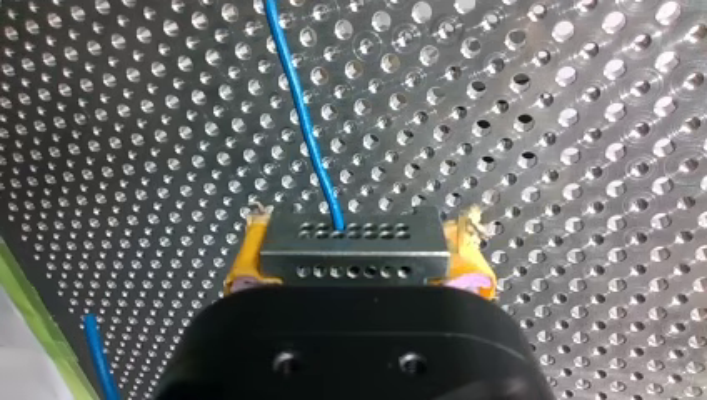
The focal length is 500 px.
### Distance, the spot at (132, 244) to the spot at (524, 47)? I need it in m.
~0.315 meters.

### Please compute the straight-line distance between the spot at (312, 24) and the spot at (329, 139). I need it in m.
~0.063 meters.

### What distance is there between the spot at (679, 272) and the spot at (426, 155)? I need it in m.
~0.146 meters.

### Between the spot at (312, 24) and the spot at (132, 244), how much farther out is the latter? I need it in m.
~0.137 meters.

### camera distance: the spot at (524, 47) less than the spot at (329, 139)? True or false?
True.

